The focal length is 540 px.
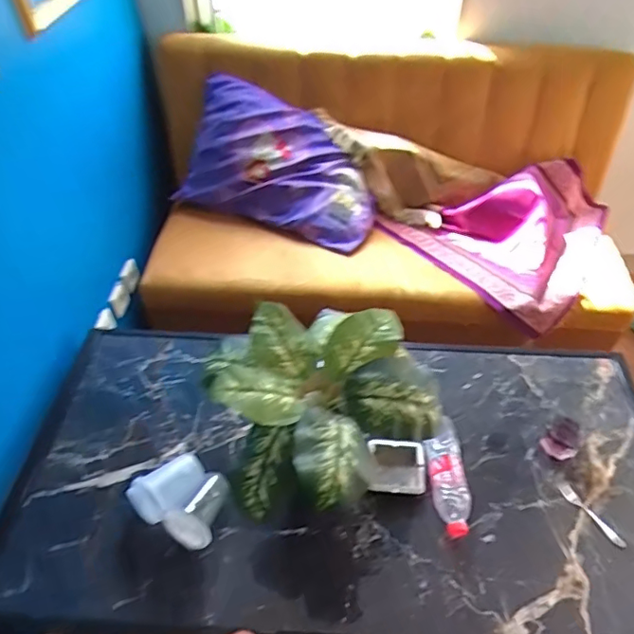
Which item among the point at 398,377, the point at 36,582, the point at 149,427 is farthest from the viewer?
the point at 149,427

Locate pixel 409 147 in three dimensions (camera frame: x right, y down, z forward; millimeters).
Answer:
(278, -506, 1602)

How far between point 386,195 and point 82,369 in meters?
0.971

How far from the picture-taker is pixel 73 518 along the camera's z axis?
98.4cm

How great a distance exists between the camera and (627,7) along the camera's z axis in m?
1.590

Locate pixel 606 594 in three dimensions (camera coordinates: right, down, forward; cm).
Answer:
(48.0, 46.1, 87.9)

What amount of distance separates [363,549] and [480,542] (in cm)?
20.8

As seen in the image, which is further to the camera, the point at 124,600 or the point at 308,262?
the point at 308,262

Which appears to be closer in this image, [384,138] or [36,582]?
[36,582]

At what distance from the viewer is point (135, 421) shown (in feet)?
3.719

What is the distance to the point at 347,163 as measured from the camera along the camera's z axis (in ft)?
5.229

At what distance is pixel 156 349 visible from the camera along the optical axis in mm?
1256

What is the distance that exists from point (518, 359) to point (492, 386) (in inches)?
4.30

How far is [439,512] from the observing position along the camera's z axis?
3.182 feet

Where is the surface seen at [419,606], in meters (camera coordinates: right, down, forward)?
(0.169, 0.476, 0.880)

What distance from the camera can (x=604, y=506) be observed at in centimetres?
97.9

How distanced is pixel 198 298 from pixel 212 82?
0.634m

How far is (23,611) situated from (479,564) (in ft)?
2.488

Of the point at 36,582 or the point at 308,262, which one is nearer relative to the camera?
the point at 36,582

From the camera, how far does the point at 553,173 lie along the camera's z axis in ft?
5.412

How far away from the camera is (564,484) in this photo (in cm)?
100.9

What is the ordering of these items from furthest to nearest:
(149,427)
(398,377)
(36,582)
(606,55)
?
1. (606,55)
2. (149,427)
3. (36,582)
4. (398,377)

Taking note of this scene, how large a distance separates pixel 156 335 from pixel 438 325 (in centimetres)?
74.7
